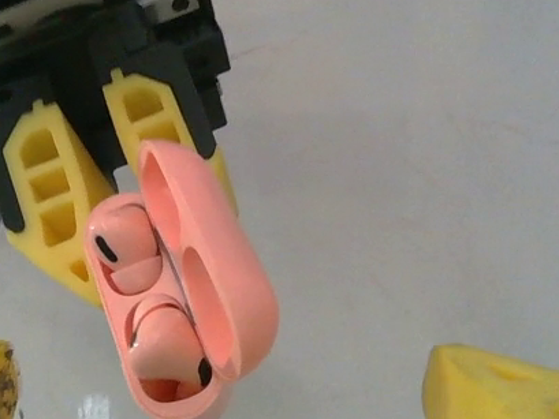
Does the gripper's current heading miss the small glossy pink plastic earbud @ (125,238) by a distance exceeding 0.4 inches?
Yep.

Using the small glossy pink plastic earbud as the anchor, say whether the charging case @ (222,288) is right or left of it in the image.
Right.

